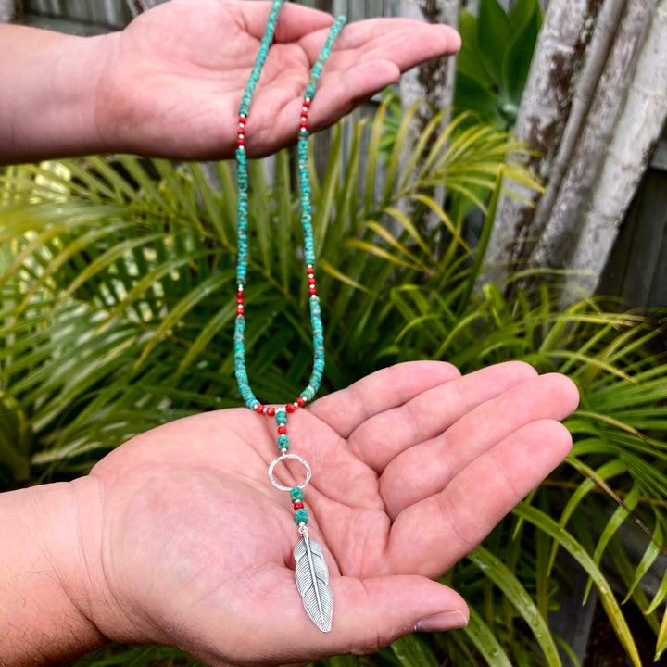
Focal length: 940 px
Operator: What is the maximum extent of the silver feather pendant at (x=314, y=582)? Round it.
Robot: 4 cm.
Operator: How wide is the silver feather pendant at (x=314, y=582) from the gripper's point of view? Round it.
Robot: 1 cm.
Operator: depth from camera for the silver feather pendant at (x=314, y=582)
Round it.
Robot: 33 cm.
